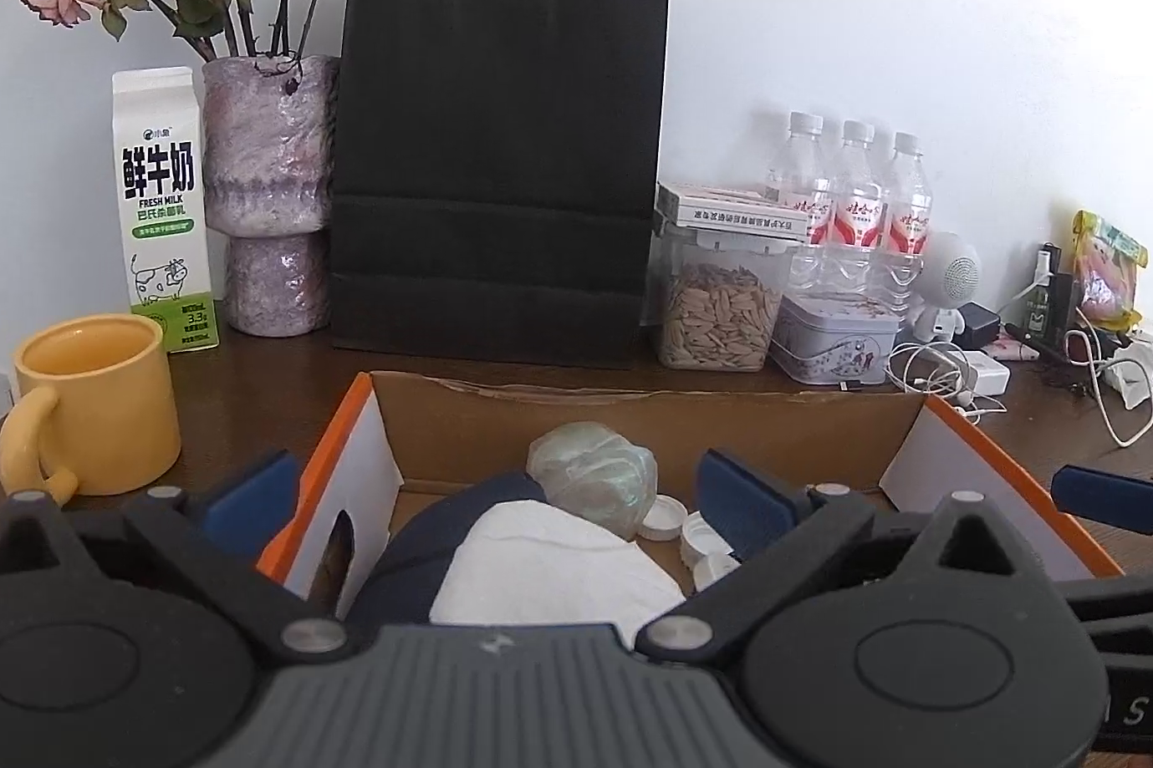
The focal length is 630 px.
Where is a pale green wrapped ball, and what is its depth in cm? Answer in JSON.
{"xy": [591, 478], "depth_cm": 26.7}
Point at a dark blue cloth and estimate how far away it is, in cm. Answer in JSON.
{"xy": [436, 545], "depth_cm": 20.8}
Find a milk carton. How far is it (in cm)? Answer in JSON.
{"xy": [165, 211], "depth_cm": 44.0}
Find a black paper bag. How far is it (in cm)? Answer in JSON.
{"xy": [499, 152], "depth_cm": 47.4}
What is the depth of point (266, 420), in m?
0.393
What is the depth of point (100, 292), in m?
0.641
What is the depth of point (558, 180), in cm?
47.5
